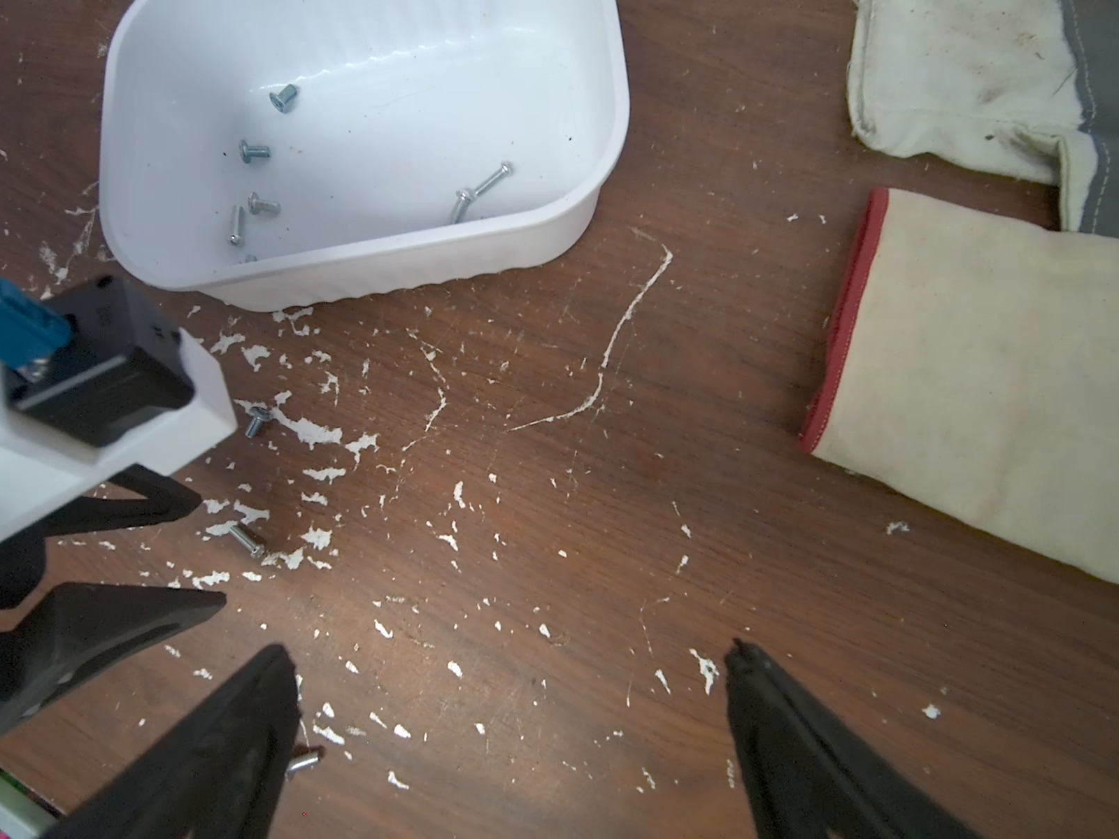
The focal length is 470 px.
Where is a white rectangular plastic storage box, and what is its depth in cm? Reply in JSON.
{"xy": [411, 271], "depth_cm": 22.9}
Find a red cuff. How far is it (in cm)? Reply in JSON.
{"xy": [994, 406], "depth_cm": 20.0}
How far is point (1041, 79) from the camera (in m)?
0.227
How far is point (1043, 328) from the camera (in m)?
0.205
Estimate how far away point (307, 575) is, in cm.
24.6
